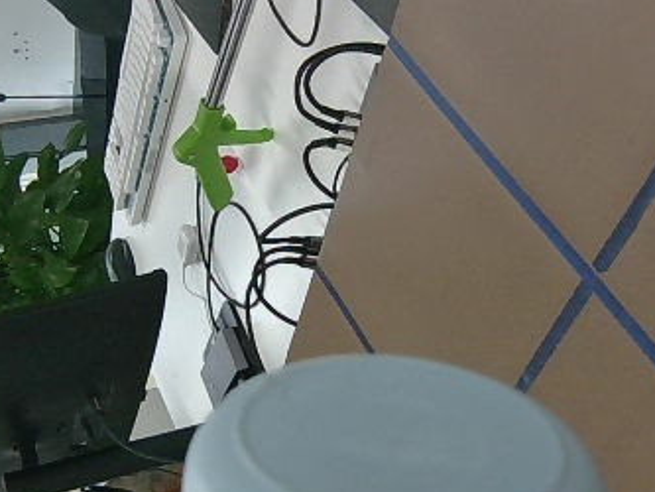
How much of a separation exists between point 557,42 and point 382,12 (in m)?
0.251

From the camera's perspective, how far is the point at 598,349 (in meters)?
0.536

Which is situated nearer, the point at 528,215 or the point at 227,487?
the point at 227,487

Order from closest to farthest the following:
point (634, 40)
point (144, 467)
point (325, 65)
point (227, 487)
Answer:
point (227, 487) → point (634, 40) → point (325, 65) → point (144, 467)

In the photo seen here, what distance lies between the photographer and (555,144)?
53.5 cm

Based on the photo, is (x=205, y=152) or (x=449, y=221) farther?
(x=205, y=152)

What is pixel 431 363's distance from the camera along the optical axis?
0.139 metres

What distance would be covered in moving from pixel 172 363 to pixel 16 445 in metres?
0.404

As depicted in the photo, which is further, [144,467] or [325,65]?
[144,467]

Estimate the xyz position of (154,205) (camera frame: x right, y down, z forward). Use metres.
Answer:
(-0.271, -0.063, 1.424)

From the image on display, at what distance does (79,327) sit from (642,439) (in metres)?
0.655

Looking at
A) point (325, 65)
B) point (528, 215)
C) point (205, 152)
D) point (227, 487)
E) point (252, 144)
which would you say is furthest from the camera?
point (252, 144)

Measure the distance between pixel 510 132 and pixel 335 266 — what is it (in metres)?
0.267

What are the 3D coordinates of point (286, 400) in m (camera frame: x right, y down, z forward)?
(-0.006, 0.022, 0.127)

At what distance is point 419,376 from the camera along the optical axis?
13.5cm

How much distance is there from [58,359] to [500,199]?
61.9 centimetres

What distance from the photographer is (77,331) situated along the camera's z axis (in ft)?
3.279

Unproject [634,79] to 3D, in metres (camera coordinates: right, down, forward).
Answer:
(0.157, -0.085, 0.477)

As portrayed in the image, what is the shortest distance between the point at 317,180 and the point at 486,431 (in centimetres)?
71.7

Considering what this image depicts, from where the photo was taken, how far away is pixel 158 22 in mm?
1202

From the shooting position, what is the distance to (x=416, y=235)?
0.676 metres

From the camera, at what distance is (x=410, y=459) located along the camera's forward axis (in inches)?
4.54

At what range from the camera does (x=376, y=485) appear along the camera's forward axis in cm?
11.0
